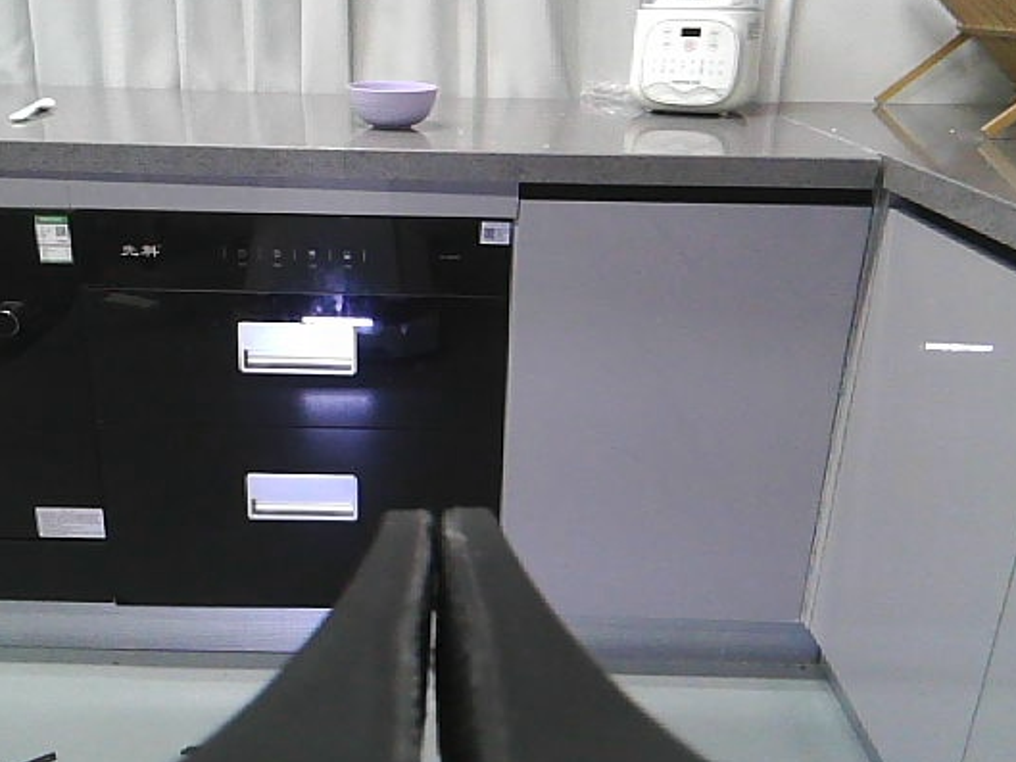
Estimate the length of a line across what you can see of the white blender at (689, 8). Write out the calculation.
True size ≈ 18.3 cm
Opposite edges: (642, 5), (761, 15)
Size in pixels = √((761 - 642)² + (15 - 5)²) = 119 px
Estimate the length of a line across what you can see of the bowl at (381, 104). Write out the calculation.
True size ≈ 11.3 cm
Opposite edges: (352, 104), (433, 104)
Size in pixels = 433 - 352 = 81 px
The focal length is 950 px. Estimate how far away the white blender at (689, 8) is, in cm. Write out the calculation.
Distance from the camera = focal length · true size / size in pixels = 950 · 18.3 / 119 = 146.1 cm
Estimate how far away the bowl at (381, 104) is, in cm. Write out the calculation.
Distance from the camera = focal length · true size / size in pixels = 950 · 11.3 / 81 = 132.5 cm
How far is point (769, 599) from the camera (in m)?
1.455
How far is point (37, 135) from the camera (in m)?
1.257
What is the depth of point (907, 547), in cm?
113.2
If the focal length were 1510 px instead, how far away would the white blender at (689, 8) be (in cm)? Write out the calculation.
Distance from the camera = focal length · true size / size in pixels = 1510 · 18.3 / 119 = 232.2 cm
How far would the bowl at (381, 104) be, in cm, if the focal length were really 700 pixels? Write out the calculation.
Distance from the camera = focal length · true size / size in pixels = 700 · 11.3 / 81 = 97.7 cm
